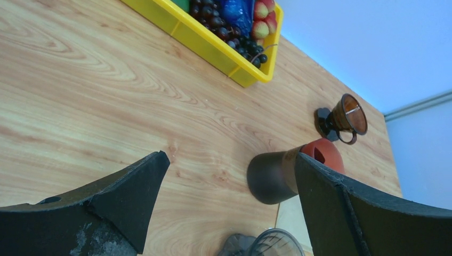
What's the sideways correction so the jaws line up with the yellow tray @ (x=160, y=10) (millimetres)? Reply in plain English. Measured left/right from the fingertips, the yellow tray sits 107mm left.
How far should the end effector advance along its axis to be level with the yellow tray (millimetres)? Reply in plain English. The forward distance from the fingertips along the tool axis to the yellow tray is 286mm.
